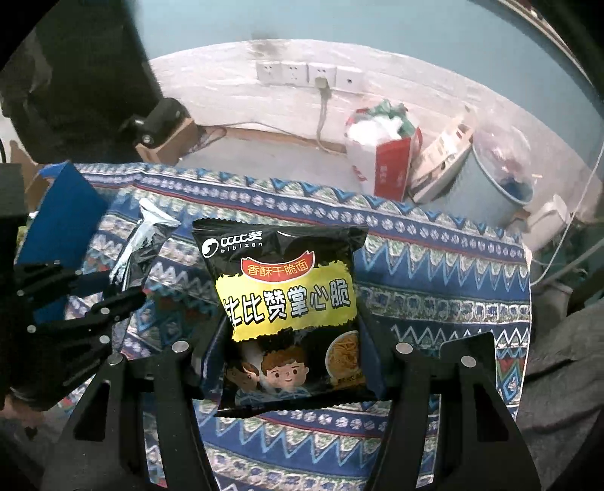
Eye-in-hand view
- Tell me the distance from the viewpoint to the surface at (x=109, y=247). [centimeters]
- The depth of the surface at (x=109, y=247) is 24.4 cm.
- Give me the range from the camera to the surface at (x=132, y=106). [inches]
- The depth of the surface at (x=132, y=106) is 26.0 in.
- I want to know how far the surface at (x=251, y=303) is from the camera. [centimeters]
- Measured from the camera, the surface at (x=251, y=303) is 9.6 cm away.
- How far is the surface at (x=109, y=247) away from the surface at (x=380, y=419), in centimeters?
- The direct distance between the surface at (x=109, y=247) and the surface at (x=380, y=419) works out to 38.0 cm.
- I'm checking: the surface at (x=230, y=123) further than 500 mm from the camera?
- Yes.
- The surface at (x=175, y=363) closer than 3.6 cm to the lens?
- No.
